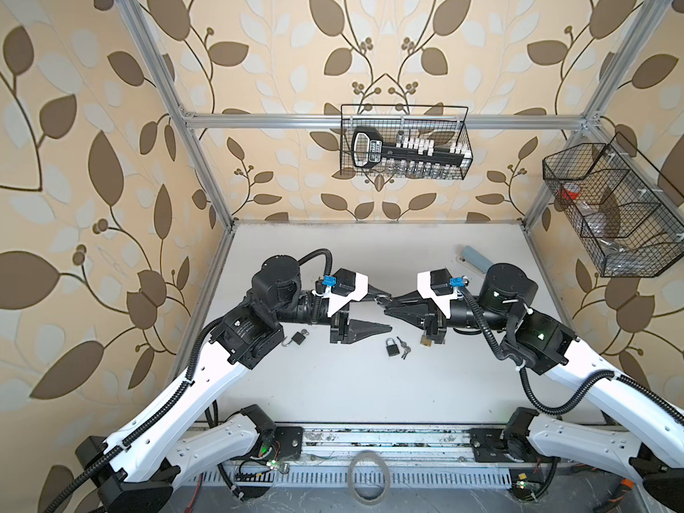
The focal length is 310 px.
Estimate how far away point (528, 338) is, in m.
0.470
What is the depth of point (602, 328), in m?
0.893
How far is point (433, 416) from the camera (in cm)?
81.3
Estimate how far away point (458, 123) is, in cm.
92.5
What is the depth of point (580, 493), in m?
0.692
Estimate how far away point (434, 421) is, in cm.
78.9
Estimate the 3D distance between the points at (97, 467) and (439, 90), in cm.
103.2
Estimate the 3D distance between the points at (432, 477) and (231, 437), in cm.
45.4
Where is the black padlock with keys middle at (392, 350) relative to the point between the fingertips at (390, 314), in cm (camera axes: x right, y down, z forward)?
4.2, 17.1, 35.7
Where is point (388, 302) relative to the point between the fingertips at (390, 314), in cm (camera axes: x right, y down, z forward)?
-0.4, -2.2, -0.8
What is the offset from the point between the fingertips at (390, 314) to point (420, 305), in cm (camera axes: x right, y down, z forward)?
4.8, -1.9, -2.0
